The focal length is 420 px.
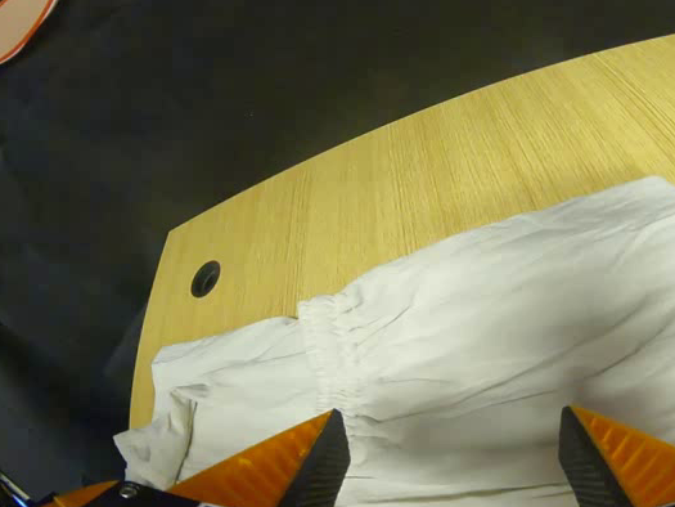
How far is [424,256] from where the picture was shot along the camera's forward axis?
0.310 metres

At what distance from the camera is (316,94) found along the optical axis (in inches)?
17.47

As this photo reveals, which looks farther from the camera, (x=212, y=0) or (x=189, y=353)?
(x=189, y=353)

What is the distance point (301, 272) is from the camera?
452 mm

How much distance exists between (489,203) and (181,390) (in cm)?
39.2

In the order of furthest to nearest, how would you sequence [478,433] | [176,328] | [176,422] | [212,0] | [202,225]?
1. [202,225]
2. [176,328]
3. [176,422]
4. [212,0]
5. [478,433]

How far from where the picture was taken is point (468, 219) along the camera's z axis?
357 mm

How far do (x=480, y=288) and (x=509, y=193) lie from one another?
5.12 inches

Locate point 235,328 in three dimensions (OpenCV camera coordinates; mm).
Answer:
(-114, 91, 436)

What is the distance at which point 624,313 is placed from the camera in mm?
193

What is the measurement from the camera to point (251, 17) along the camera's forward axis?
0.330m

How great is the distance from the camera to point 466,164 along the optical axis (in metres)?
0.397

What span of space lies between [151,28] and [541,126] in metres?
0.417

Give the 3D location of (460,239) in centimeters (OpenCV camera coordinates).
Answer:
(9.3, -1.2, 30.1)

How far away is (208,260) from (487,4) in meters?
0.511

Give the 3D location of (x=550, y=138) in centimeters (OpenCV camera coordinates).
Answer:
(20.3, -13.0, 34.8)

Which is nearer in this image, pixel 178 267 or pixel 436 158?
pixel 436 158

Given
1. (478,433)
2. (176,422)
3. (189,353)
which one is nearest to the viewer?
(478,433)

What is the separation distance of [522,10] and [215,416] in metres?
0.558

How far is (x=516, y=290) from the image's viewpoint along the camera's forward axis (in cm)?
25.1

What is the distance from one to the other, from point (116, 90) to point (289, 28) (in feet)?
0.703

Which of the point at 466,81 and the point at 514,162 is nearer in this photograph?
the point at 514,162

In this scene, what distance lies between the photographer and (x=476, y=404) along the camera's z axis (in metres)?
0.230
